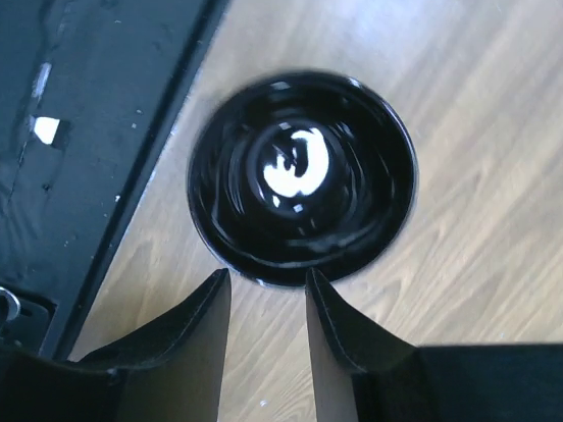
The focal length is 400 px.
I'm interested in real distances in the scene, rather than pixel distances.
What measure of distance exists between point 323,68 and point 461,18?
81mm

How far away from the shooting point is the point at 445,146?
253mm

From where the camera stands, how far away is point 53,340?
0.966 ft

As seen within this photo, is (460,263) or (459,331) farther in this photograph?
(459,331)

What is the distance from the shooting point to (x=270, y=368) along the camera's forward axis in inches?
12.40

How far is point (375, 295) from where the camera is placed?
0.29 m

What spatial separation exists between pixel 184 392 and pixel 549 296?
0.32m

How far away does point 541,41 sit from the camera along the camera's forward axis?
231mm

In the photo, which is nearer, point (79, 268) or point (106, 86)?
point (106, 86)

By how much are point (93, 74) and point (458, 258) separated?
26.3 cm

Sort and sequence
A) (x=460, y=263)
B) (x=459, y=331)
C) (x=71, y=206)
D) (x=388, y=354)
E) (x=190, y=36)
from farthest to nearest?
1. (x=459, y=331)
2. (x=460, y=263)
3. (x=71, y=206)
4. (x=190, y=36)
5. (x=388, y=354)

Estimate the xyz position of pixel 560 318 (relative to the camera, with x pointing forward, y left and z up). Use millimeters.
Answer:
(311, -222, -86)

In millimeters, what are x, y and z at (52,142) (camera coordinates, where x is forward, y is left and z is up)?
(238, 136, 41)

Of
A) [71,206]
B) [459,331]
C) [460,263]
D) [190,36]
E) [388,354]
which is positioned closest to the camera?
[388,354]

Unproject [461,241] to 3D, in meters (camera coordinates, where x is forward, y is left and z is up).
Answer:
(0.279, -0.127, -0.021)

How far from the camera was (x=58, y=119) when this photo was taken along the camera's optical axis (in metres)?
0.23

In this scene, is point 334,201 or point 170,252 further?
point 170,252

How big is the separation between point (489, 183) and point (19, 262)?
31.8 cm

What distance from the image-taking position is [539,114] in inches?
9.75

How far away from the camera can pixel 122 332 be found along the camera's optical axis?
29.5 cm

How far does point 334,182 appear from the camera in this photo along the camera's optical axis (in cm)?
23.8

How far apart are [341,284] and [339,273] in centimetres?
7.3

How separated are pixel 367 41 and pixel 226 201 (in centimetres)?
12.0
